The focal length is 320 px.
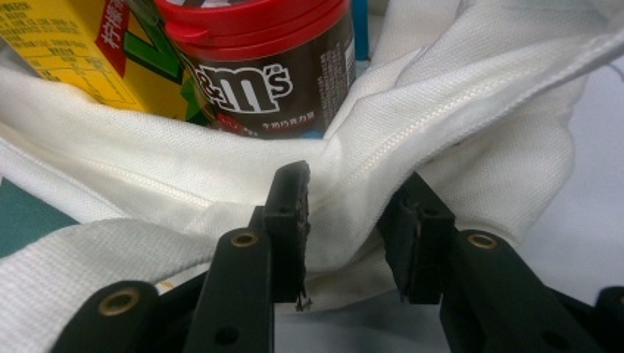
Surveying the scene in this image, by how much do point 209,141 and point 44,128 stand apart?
0.074 m

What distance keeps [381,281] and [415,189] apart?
0.042 meters

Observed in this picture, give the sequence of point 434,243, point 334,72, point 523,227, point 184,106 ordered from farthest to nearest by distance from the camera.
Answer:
point 184,106, point 334,72, point 523,227, point 434,243

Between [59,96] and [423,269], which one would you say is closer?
[423,269]

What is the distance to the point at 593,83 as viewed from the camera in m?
0.150

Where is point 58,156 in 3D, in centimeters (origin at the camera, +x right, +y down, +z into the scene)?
(-10.4, -0.8, 13.0)

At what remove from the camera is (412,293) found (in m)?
0.074

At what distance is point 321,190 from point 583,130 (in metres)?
0.123

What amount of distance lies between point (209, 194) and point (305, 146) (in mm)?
38

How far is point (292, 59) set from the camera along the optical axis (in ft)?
0.319

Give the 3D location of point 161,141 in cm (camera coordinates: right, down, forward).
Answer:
(-5.8, -1.3, 12.2)

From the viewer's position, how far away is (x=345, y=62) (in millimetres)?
114

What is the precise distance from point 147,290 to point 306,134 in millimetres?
82

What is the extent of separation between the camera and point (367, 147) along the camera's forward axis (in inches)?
3.36

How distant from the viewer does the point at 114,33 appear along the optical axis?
0.109 meters

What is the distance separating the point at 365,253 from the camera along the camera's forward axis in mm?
99

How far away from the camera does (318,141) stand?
117 millimetres

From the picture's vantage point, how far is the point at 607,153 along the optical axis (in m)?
0.128

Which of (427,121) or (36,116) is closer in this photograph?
(427,121)

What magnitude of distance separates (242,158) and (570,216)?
0.122 metres

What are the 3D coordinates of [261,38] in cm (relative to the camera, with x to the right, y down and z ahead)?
(-1.4, -3.9, 9.0)

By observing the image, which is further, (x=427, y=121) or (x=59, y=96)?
(x=59, y=96)

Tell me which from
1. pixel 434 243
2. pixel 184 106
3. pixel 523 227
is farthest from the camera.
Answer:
pixel 184 106
